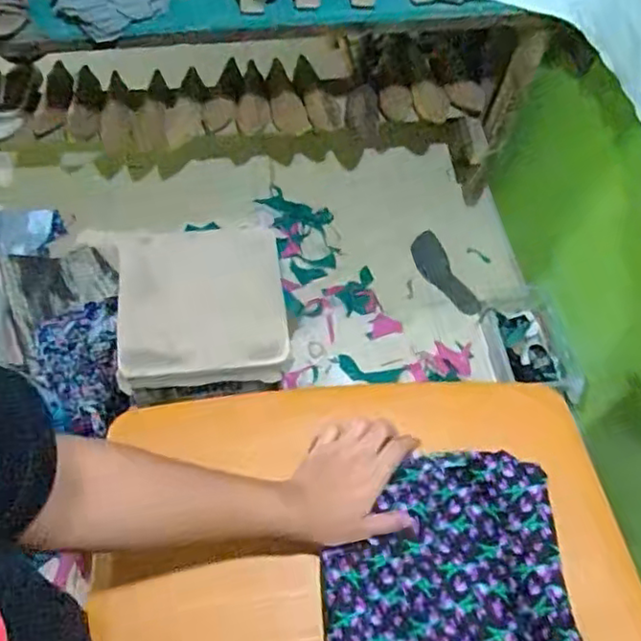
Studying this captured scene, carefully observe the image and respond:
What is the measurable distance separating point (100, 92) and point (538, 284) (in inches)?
45.68

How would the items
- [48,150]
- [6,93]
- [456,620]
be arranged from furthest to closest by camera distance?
[48,150]
[6,93]
[456,620]

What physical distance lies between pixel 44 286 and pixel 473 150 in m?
1.094

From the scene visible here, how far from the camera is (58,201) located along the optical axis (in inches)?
66.13

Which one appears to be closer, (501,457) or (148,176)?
(501,457)

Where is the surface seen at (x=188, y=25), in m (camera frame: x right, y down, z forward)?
(-0.241, -0.539, 1.108)

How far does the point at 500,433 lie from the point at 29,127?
4.246 feet

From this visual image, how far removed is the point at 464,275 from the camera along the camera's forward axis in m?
1.633

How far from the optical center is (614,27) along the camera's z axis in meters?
1.123

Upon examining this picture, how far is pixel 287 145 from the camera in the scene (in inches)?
65.92

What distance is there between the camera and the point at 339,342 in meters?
1.510

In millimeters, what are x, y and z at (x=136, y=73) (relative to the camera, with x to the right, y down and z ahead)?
(-455, -613, 1499)

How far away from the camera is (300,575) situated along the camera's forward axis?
0.582 m

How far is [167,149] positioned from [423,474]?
4.188ft

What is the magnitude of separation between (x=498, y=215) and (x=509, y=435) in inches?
41.97

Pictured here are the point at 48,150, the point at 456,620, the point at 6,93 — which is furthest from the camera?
the point at 48,150

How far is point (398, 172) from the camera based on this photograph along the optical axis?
5.721ft

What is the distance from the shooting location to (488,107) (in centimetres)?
149.0

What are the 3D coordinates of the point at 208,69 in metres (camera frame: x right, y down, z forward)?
(-0.273, -0.613, 1.490)

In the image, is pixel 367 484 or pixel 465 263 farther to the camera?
pixel 465 263

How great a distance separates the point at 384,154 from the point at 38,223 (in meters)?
0.941

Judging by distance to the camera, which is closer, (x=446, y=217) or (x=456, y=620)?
(x=456, y=620)

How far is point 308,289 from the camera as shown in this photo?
1574 mm
